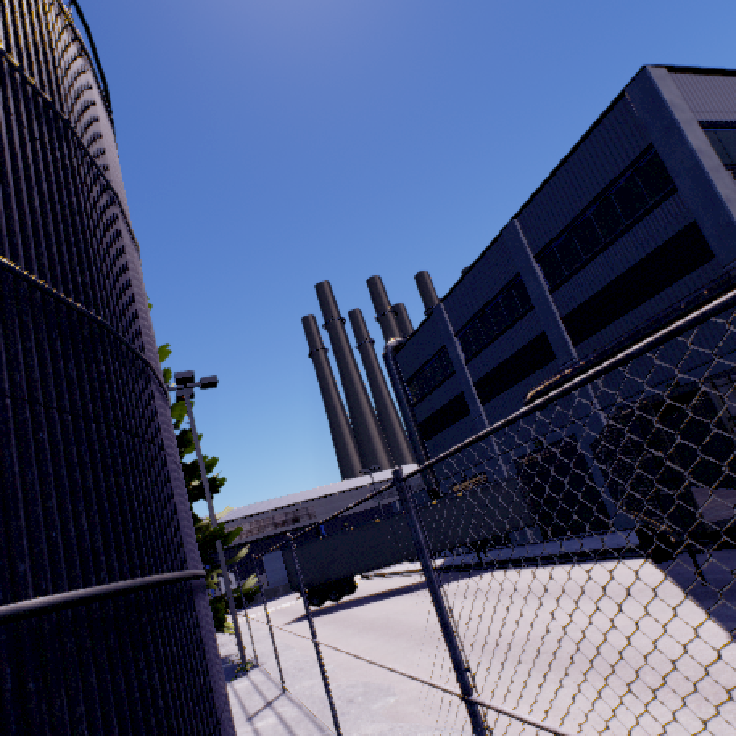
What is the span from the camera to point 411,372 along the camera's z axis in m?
37.8

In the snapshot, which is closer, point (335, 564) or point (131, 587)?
point (131, 587)

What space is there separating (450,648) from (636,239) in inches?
799

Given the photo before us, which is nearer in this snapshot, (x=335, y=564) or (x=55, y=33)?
(x=55, y=33)

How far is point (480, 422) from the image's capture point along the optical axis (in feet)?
100

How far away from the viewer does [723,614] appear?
28.8 ft

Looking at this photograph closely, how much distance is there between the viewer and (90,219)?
22.6 ft

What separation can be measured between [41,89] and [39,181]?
1.74 m

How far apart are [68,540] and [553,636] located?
9519mm

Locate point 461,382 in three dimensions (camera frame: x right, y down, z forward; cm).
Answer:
(561, 98, 3182)

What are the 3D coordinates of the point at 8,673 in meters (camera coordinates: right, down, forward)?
(-2.49, 2.12, 3.32)

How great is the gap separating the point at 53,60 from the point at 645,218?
19.2 meters

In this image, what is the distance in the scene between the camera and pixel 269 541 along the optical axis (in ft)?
180

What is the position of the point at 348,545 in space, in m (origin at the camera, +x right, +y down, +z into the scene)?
(-1.09, 9.56, 27.07)

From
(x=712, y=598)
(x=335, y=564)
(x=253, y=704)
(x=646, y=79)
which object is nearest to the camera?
(x=712, y=598)

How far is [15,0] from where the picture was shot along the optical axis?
22.5 ft

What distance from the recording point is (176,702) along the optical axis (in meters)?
4.99

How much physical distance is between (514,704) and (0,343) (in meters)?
8.03

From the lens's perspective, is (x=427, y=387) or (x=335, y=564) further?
(x=427, y=387)

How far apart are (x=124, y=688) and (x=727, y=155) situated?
22998mm

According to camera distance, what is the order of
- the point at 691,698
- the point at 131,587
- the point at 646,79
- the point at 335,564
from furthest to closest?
the point at 335,564
the point at 646,79
the point at 691,698
the point at 131,587

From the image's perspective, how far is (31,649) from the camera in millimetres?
3532

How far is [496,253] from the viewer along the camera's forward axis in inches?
1084
